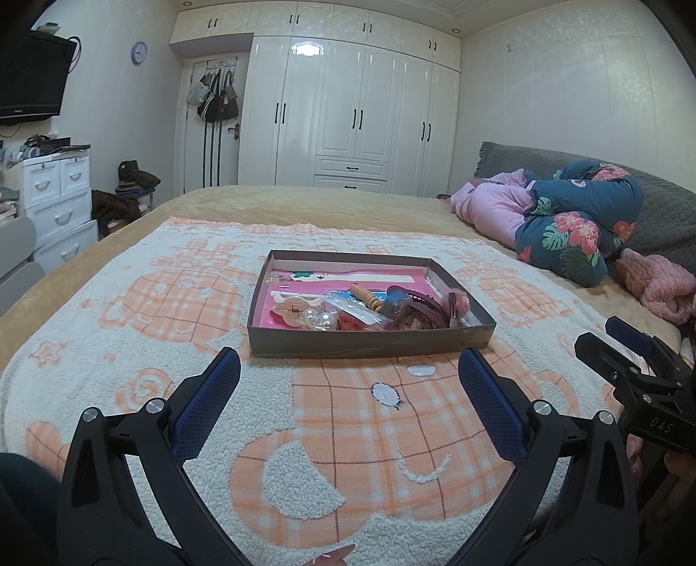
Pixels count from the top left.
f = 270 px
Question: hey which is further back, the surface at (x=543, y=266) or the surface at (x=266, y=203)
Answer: The surface at (x=266, y=203) is the farther one.

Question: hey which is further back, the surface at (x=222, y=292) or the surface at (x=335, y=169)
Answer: The surface at (x=335, y=169) is the farther one.

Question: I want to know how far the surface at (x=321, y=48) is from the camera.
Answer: 2.03 meters.

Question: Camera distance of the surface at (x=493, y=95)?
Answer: About 1.93 meters from the camera.

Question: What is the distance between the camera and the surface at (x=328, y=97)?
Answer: About 2.31 meters from the camera.

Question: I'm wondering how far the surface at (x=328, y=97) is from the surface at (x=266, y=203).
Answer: I get 1.96 meters.

